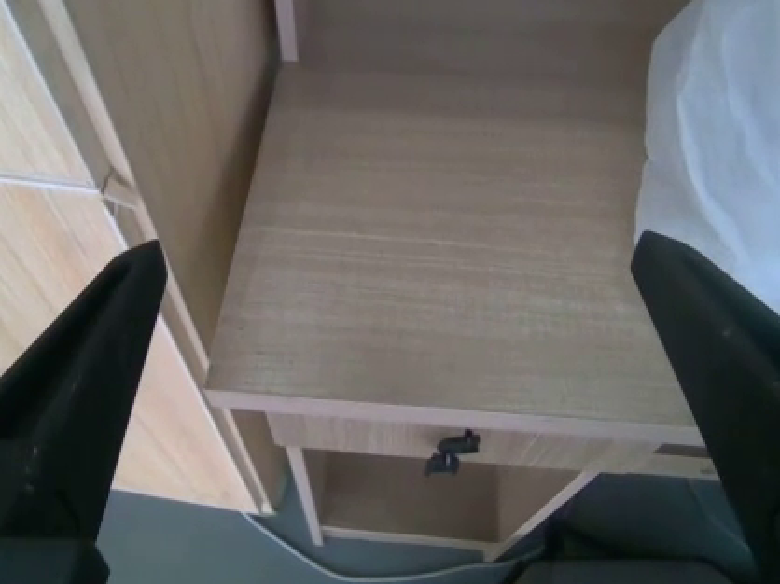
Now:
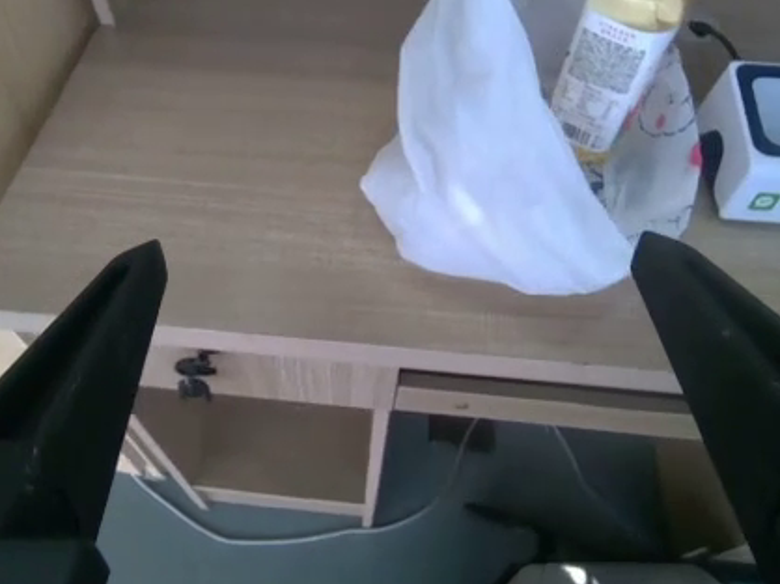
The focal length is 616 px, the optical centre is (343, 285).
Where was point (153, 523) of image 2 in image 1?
[267, 561]
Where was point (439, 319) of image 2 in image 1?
hidden
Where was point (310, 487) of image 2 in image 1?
[439, 525]
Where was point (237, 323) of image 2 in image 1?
[529, 405]
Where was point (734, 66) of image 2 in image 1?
out of view
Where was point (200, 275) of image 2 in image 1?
[473, 349]
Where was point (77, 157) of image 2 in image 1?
[300, 213]
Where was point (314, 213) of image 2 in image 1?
[575, 275]
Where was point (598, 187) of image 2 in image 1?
out of view
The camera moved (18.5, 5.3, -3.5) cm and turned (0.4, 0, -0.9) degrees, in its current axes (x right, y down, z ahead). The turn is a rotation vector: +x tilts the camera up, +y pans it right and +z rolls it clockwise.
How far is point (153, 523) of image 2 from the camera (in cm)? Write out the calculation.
Match in image 1: (267, 561)
Lens distortion: small
Corrected for the turn = (267, 561) rotated by (-0.4, 0, 0.9) degrees = (262, 565)
Disparity in x = 262 - 153 = 109 px
Pixels from centre = 262 - 343 = -81 px
Depth = (focal length * move right - pixels from centre * move ahead) / disparity = (616 * 18.5 - (-81) * (-3.5)) / 109 = (11396 - 283.5) / 109 = 11112.5 / 109 = 101.9 cm
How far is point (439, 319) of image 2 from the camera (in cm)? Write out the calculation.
Match in image 1: hidden, so can't triangulate
Depth ~ 42.0 cm
